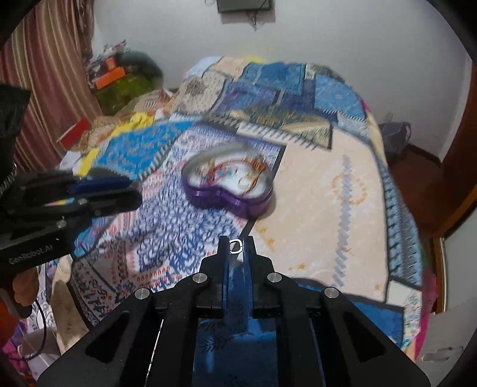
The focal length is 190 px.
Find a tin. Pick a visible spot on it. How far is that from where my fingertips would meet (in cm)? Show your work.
Where the fingertips would meet: at (233, 247), depth ≈ 12.9 cm
Tin: at (230, 190), depth ≈ 17.7 cm
Forward = object depth - fingertip depth = 17.7 - 12.9 = 4.8 cm
Right of the fingertips ≈ -0.3 cm
Down from the fingertips ≈ -4.2 cm
Distance = sqrt(forward^2 + right^2 + down^2) = sqrt(4.8^2 + (-0.3)^2 + (-4.2)^2) = 6.4 cm
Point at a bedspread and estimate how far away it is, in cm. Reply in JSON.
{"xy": [322, 208], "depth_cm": 19.8}
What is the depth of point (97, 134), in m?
0.771
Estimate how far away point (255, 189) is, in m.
0.189
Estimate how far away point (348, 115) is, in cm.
47.8
